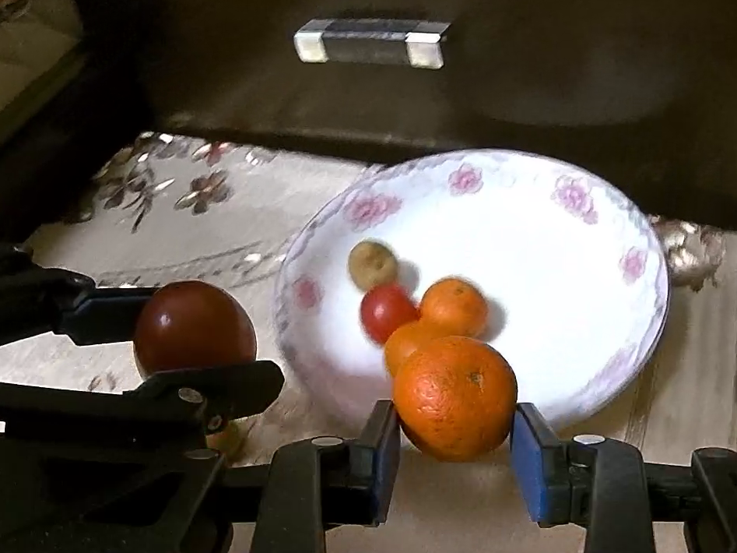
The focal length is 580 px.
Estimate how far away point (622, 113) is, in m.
0.291
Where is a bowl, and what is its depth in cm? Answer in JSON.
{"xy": [577, 289], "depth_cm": 27.7}
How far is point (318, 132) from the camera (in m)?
0.376
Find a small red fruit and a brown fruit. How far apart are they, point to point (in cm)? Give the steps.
Small red fruit: at (385, 312), depth ≈ 25.0 cm
Brown fruit: at (370, 264), depth ≈ 27.4 cm
Offset in the image plane ≈ 2.4 cm
Depth offset = 27.4 - 25.0 = 2.4 cm
Straight-line distance = √(offset in the image plane² + depth offset²) = √(2.4² + 2.4²) = 3.4 cm
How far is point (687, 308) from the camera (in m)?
0.273
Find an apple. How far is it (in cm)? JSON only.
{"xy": [191, 325], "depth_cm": 16.1}
